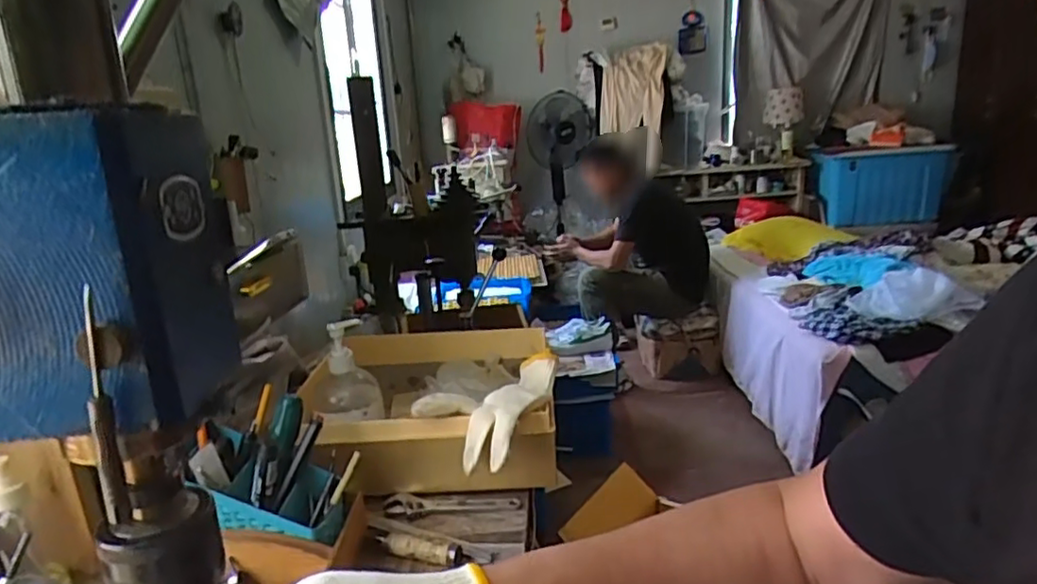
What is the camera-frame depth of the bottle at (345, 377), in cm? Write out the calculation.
Opposite edges: (345, 320), (352, 421)
Physical span across the view ≈ 12.3 cm
Span in pixels = √((352 - 345)² + (421 - 320)²) = 101 px
Focal length ≈ 630 px
Distance = focal length × physical span / span in pixels = 630 × 12.3 / 101 = 76.7 cm
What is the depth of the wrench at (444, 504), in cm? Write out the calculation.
Opposite edges: (381, 504), (523, 507)
Physical span across the view ≈ 15.3 cm
Span in pixels = √((523 - 381)² + (507 - 504)²) = 142 px
Distance = focal length × physical span / span in pixels = 630 × 15.3 / 142 = 67.9 cm
